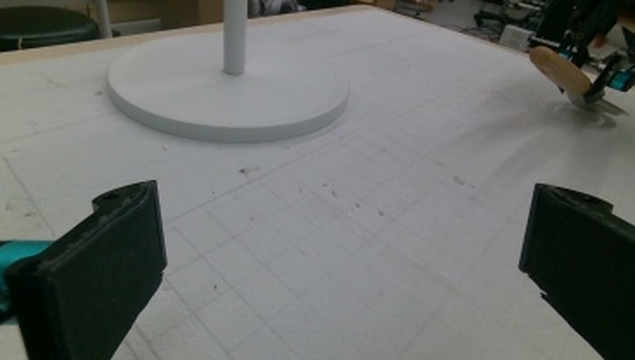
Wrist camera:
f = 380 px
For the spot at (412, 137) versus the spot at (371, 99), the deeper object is the spot at (371, 99).
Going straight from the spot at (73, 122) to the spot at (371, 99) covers ten inches.
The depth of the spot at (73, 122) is ten inches.
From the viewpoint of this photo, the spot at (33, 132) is nine inches away.
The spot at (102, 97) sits eleven inches from the camera.
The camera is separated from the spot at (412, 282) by seven inches.
